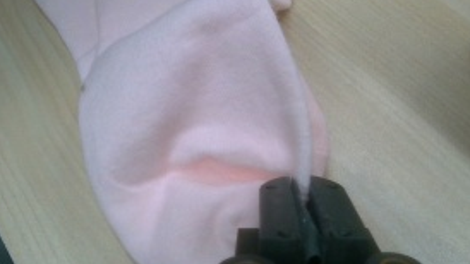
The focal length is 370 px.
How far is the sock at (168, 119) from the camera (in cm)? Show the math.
True size ≈ 7.6 cm
Edges: (83, 147), (302, 77)
Apparent size = sqrt((302 - 83)^2 + (147 - 77)^2) = 230 px
Distance = focal length * true size / apparent size = 370 * 7.6 / 230 = 12.2 cm
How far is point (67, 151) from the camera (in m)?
0.15
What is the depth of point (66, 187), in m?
0.15
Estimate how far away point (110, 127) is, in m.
0.12
